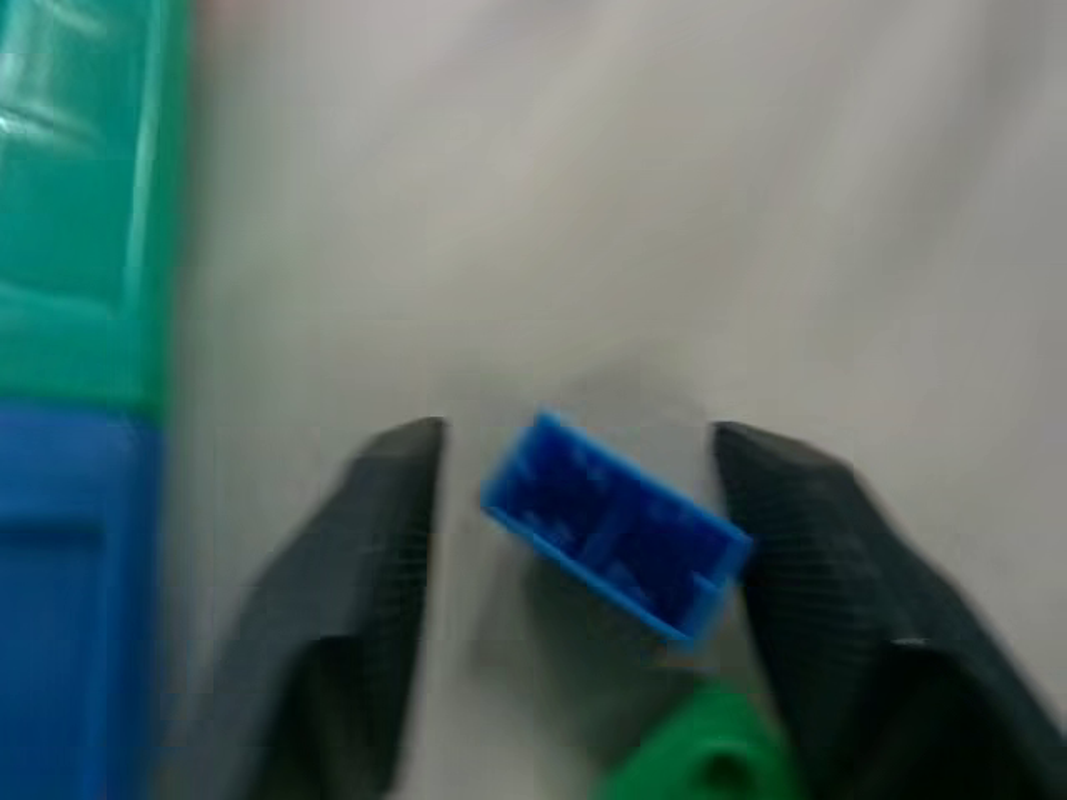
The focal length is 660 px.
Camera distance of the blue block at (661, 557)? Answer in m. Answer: 0.089 m.
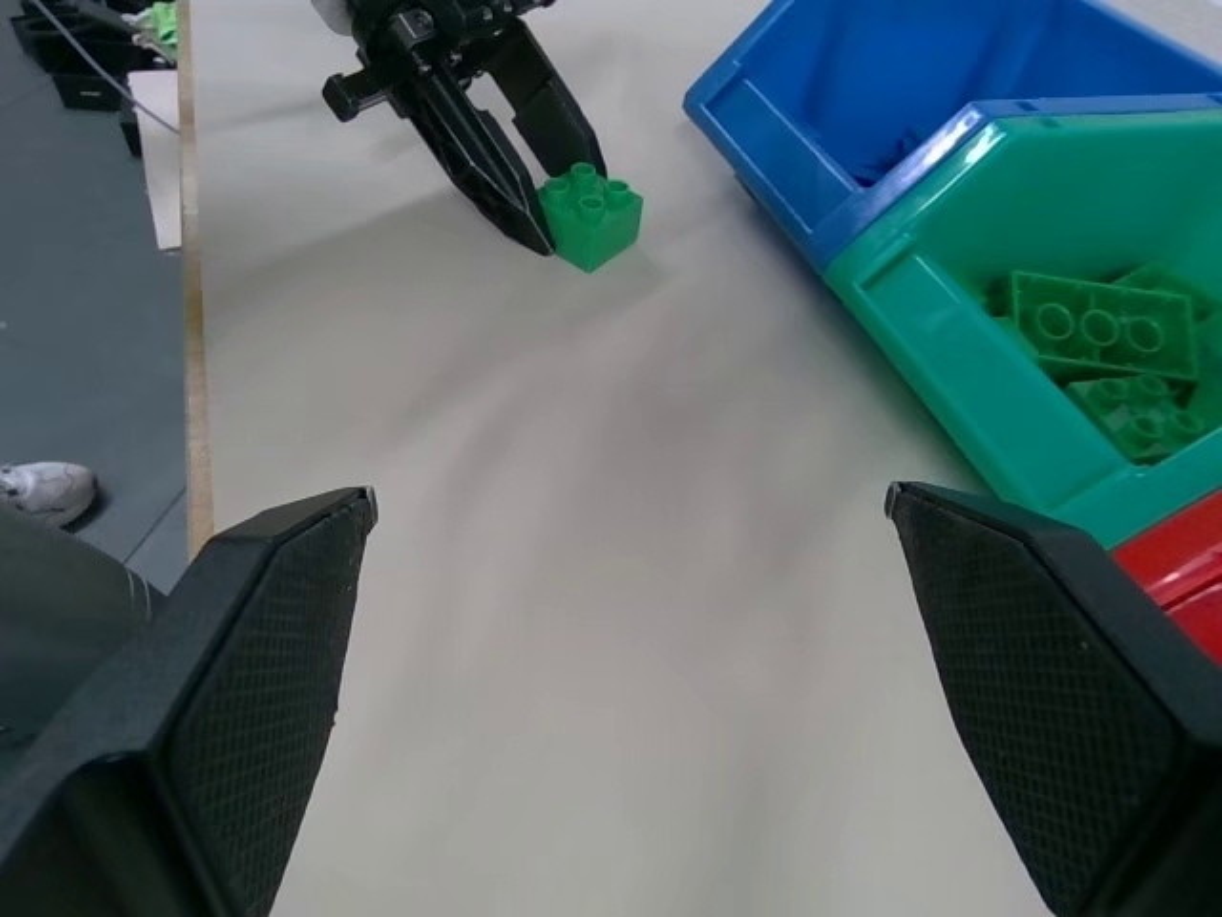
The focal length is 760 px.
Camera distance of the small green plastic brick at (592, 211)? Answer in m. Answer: 0.261 m.
